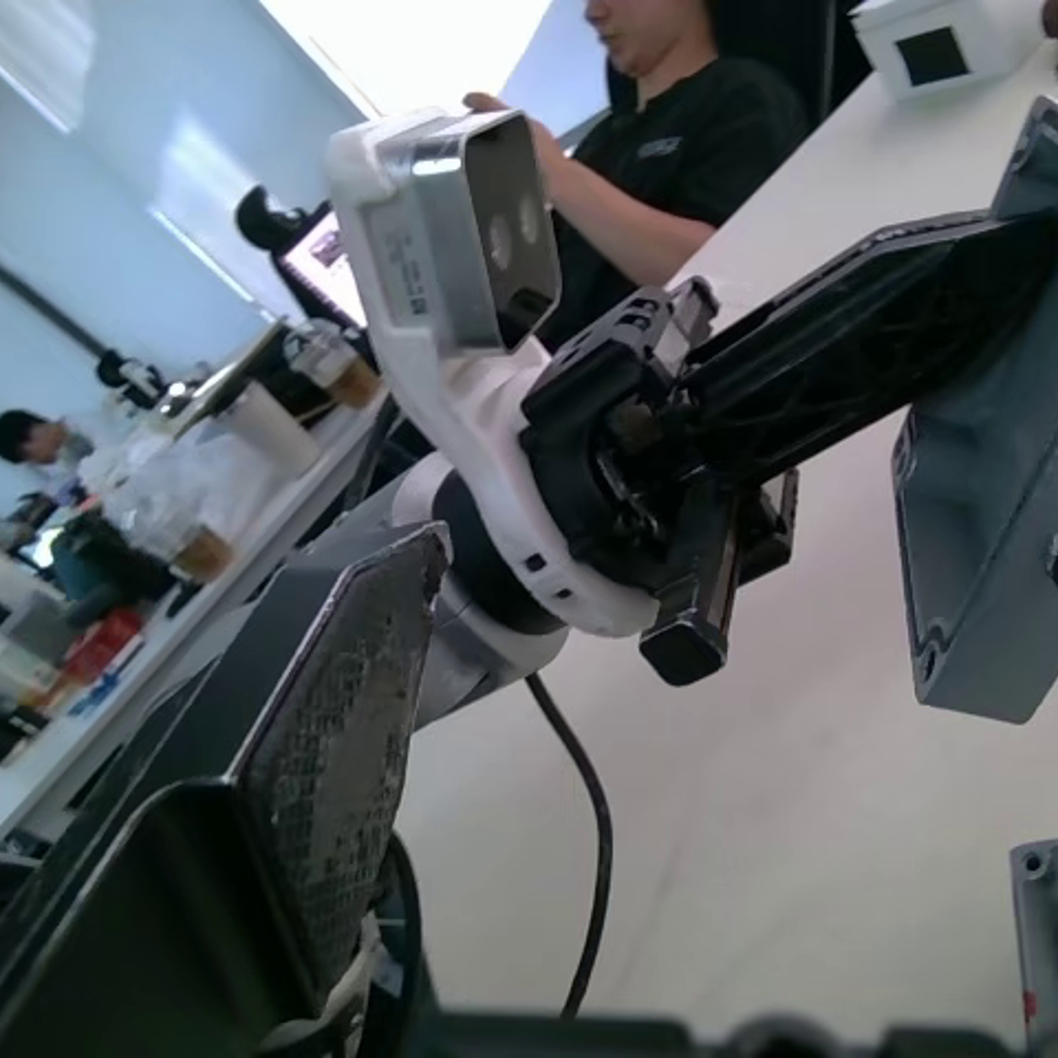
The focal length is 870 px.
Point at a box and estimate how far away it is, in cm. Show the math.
Position in the image: (929, 45)
Opposite edges: (865, 50), (1032, 50)
Size in the image = 1032 − 865 = 167 px
True size ≈ 13.0 cm
Distance = focal length × true size ÷ size in the image = 870 × 13.0 ÷ 167 = 67.7 cm
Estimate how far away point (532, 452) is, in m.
0.17
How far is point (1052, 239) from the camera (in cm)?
12.5
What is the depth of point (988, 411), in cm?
14.3
